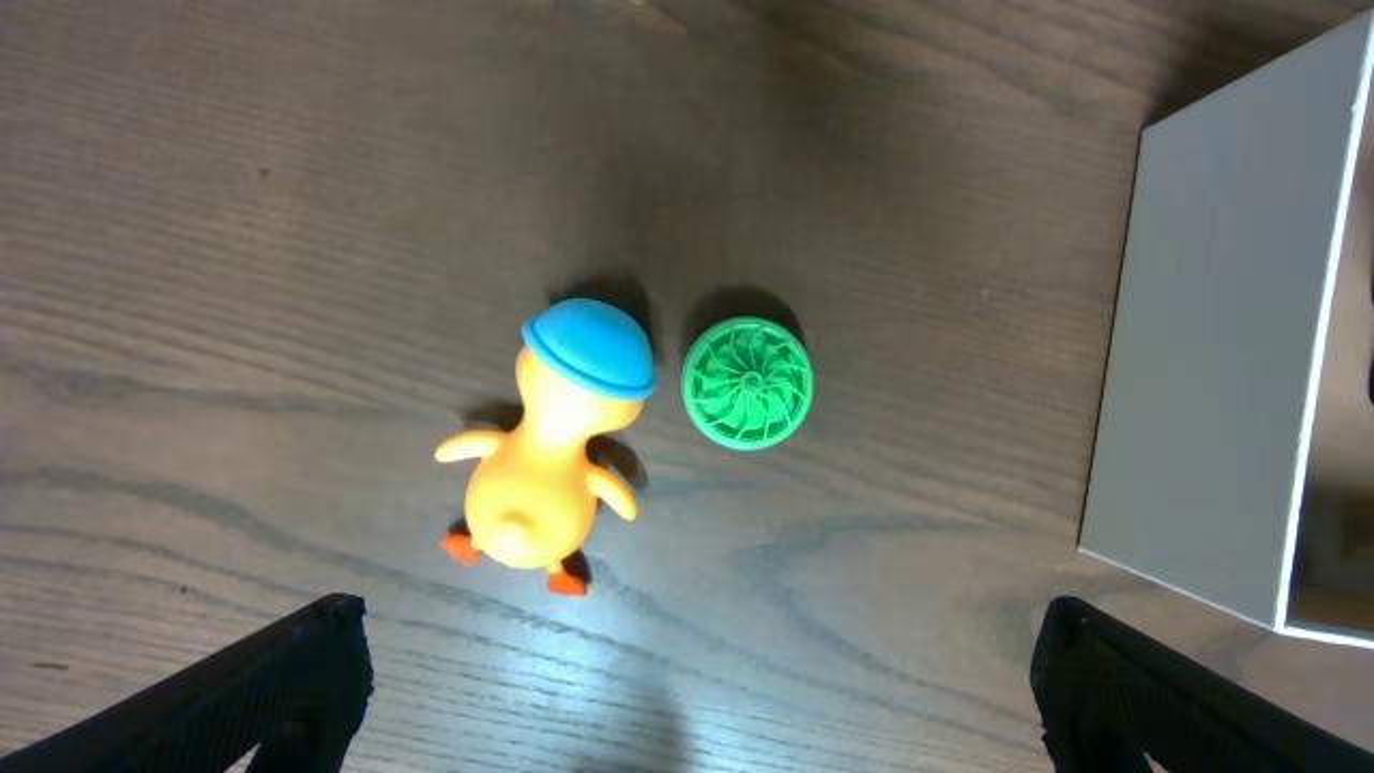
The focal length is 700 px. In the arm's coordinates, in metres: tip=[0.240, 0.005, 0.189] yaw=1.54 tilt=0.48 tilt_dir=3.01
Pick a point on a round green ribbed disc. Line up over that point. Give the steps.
Round green ribbed disc: pixel (746, 368)
Where the gripper would land: (666, 475)
Gap right in the picture ≈ 0.030 m
Gap up in the picture ≈ 0.045 m
Picture right, in the arm's axes = (cos(yaw), sin(yaw)) = (cos(1.54), sin(1.54)) = (0.031, 1.000)
Picture up, in the arm's axes = (-sin(yaw), cos(yaw)) = (-1.000, 0.031)
Move = gap right × picture right + gap up × picture up = 0.030 × (0.031, 1.000) + 0.045 × (-1.000, 0.031) = (-0.044, 0.031) m
New position = tip + move = (0.240, 0.005) + (-0.044, 0.031) = (0.196, 0.036) m
Length of the move = √((-0.044)² + 0.031²) = 0.054 m
Lined up before moving (within 0.02 m)? 0.054 ≥ 0.02, so no
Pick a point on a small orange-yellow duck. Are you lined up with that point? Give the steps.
Small orange-yellow duck: pixel (585, 363)
Where the gripper would land: (666, 475)
Gap right in the picture ≈ -0.029 m
Gap up in the picture ≈ 0.045 m
Picture right, in the arm's axes = (cos(yaw), sin(yaw)) = (cos(1.54), sin(1.54)) = (0.031, 1.000)
Picture up, in the arm's axes = (-sin(yaw), cos(yaw)) = (-1.000, 0.031)
Move = gap right × picture right + gap up × picture up = -0.029 × (0.031, 1.000) + 0.045 × (-1.000, 0.031) = (-0.046, -0.028) m
New position = tip + move = (0.240, 0.005) + (-0.046, -0.028) = (0.194, -0.023) m
Length of the move = √((-0.046)² + (-0.028)²) = 0.054 m
Lined up (within 0.02 m)? 0.054 ≥ 0.02, so no
